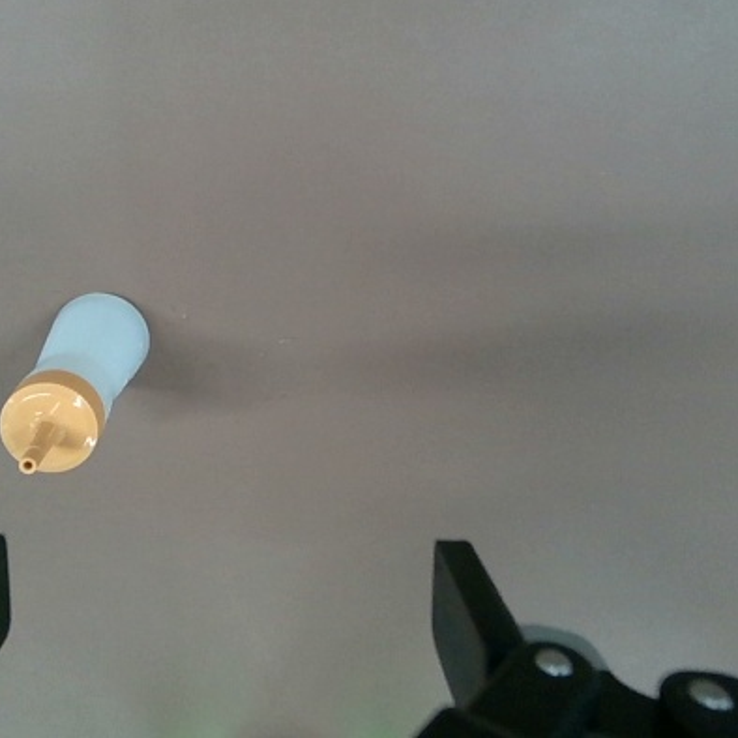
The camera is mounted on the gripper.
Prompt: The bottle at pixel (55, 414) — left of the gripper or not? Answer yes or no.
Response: yes

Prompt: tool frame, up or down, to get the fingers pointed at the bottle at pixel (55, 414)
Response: down

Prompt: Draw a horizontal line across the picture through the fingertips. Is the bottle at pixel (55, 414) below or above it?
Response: above

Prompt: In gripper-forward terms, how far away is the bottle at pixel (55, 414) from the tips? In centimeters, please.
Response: roughly 21.5cm

